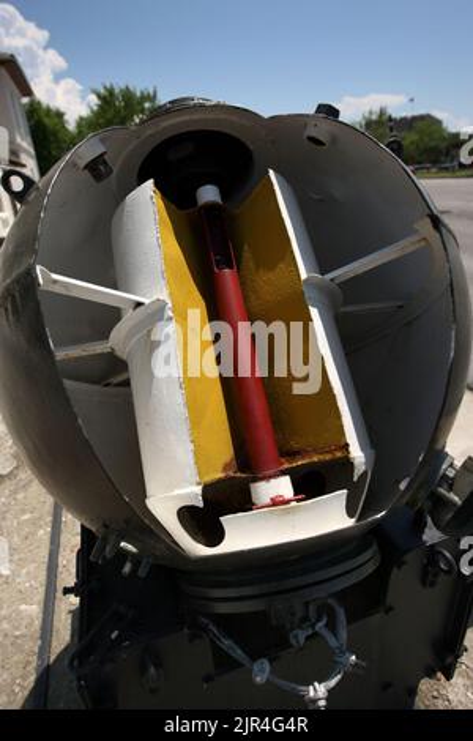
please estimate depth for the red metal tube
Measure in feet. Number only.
4.7
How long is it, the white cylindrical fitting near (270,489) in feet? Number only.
0.2
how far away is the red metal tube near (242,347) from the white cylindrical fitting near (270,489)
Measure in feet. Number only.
0.9
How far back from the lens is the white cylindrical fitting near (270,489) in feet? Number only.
4.3
